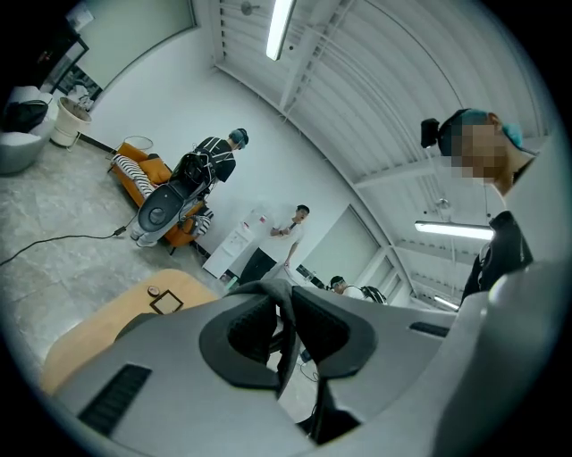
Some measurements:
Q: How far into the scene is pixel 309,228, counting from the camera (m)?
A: 2.20 m
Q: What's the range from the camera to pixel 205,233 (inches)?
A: 65 in
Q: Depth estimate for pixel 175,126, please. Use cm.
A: 153 cm
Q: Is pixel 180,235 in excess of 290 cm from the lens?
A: nope
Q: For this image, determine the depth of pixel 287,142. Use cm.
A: 201 cm
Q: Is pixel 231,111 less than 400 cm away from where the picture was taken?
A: yep
